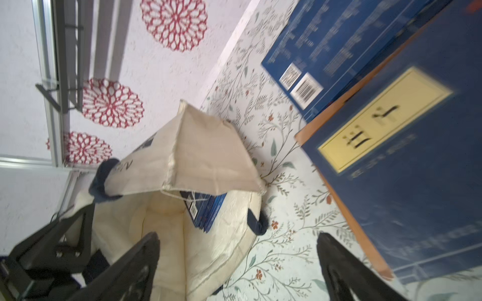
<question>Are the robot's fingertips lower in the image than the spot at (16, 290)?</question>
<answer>no</answer>
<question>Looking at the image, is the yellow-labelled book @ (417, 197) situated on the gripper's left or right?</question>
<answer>right</answer>
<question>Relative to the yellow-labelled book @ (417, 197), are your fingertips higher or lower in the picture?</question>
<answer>lower</answer>
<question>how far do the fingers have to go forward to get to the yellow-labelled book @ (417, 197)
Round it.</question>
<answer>1 in</answer>
